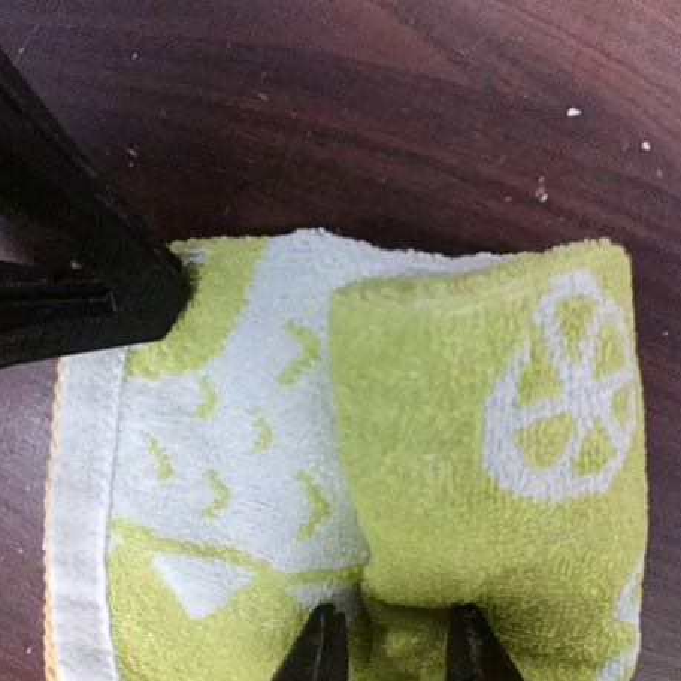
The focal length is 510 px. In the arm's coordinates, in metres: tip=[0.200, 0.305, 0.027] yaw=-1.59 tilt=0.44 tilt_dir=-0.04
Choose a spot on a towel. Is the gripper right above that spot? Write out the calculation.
Towel: pixel (392, 436)
Where the gripper would land: (396, 626)
Offset right in the picture ≈ -0.001 m
Offset up in the picture ≈ 0.042 m
Picture right, in the arm's axes = (cos(yaw), sin(yaw)) = (cos(-1.59), sin(-1.59)) = (-0.019, -1.000)
Picture up, in the arm's axes = (-sin(yaw), cos(yaw)) = (1.000, -0.019)
Move = offset right × picture right + offset up × picture up = -0.001 × (-0.019, -1.000) + 0.042 × (1.000, -0.019) = (0.042, 0.000) m
Goal = tip + move = (0.200, 0.305) + (0.042, 0.000) = (0.242, 0.305) m
Length of the move = √(0.042² + 0.000²) = 0.042 m
Lined up (within 0.02 m)? 0.042 ≥ 0.02, so no
